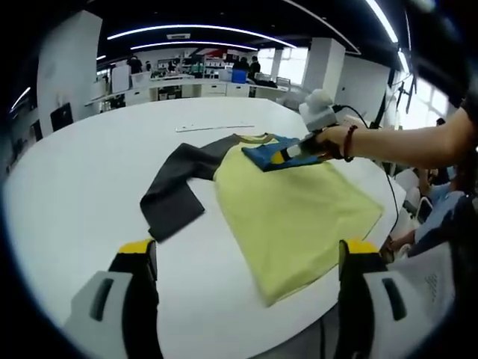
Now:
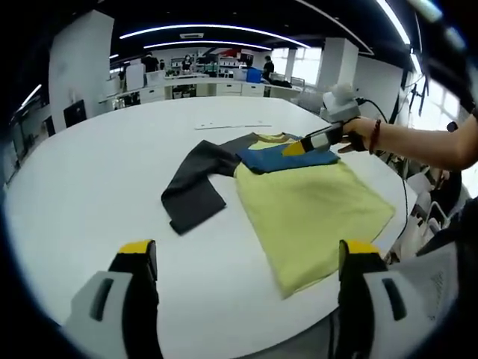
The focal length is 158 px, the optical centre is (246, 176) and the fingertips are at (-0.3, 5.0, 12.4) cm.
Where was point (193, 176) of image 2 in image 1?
[171, 182]
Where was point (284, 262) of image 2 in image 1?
[267, 268]
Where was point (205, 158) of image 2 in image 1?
[184, 162]
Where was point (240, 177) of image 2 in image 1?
[219, 180]
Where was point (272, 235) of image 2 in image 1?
[253, 241]
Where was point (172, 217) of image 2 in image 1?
[151, 225]
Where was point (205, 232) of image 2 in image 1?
[184, 239]
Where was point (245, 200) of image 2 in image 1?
[224, 204]
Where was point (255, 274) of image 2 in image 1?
[236, 282]
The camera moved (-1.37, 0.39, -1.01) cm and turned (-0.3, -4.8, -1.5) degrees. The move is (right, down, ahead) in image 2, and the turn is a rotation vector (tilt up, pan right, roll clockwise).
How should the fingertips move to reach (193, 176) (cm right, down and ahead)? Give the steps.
Same point in image 1: (171, 182)
Lens distortion: small
Without the rotation = (171, 182) rotated by (0.3, 4.8, 1.5) degrees = (187, 179)
Shift in x = 187 - 193 = -6 px, too small to triangulate
Estimated depth ≈ 29.4 cm
Right of the camera ≈ -10.2 cm
Down from the camera ≈ 0.1 cm
From the fingertips = (right, down, depth) - fingertips = (-10.2, 0.1, 29.4) - (-0.3, 5.0, 12.4) = (-9.9, -4.9, 17.0) cm
Between the fingers? no
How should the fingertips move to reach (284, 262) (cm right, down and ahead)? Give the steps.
Same point in image 1: (267, 268)
Lens distortion: too large to triangulate
Estimated depth ≈ 18.9 cm
Right of the camera ≈ 5.3 cm
Down from the camera ≈ 11.8 cm
From the fingertips = (right, down, depth) - fingertips = (5.3, 11.8, 18.9) - (-0.3, 5.0, 12.4) = (5.6, 6.8, 6.5) cm
Between the fingers? no
